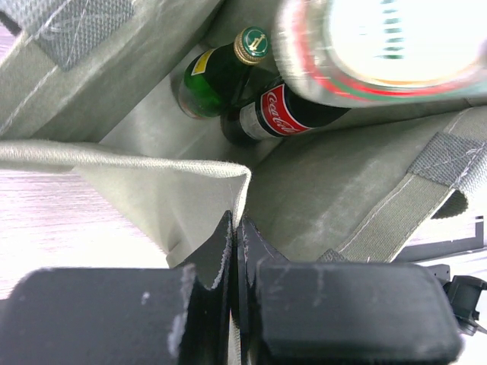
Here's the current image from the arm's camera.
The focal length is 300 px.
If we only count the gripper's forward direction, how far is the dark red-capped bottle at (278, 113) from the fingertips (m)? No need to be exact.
0.15 m.
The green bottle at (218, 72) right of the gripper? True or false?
False.
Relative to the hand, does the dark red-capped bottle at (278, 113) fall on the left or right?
Right.
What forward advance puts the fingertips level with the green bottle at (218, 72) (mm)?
184 mm.
